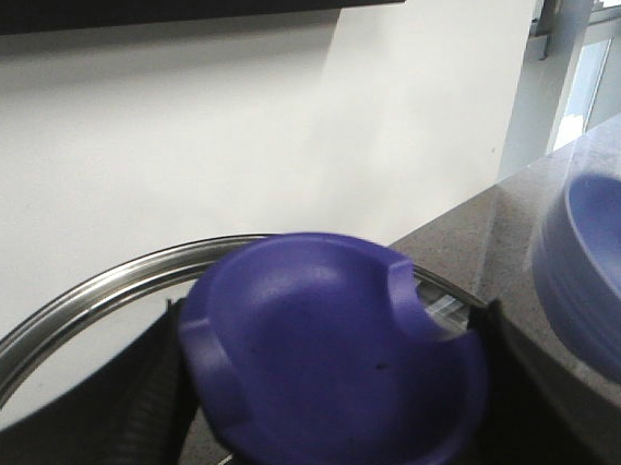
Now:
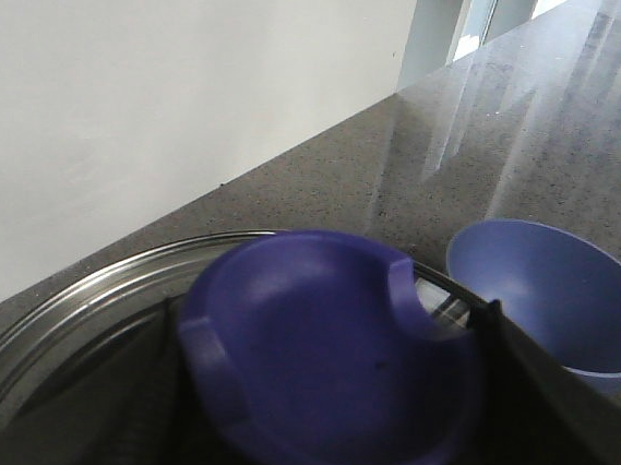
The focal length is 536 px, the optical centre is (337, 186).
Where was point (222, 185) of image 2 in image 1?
hidden
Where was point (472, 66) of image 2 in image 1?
[573, 155]
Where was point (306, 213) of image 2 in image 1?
hidden
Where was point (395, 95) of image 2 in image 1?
[495, 186]
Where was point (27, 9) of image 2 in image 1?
[214, 147]
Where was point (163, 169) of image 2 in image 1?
hidden
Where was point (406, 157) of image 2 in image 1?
[508, 247]
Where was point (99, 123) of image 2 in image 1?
[254, 226]
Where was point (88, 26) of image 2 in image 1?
[252, 155]
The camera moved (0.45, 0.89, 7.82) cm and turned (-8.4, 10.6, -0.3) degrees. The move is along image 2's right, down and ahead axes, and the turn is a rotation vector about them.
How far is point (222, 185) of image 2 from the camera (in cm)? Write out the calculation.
Same point in image 1: hidden, so can't triangulate
Depth by eye: about 53.0 cm
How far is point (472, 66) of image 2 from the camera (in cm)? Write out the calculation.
Same point in image 1: (573, 155)
Lens distortion: small
Without the rotation = (573, 155) rotated by (8.4, -10.6, 0.3) degrees = (466, 80)
Disparity in y = 80 - 66 = 14 px
Pixels from centre = 80 - 186 = -106 px
Depth = (focal length * move down - pixels from centre * move ahead) / disparity = (536 * 0.89 - (-106) * 7.82) / 14 = (477.04 - (-828.92)) / 14 = 1305.96 / 14 = 93.3 cm
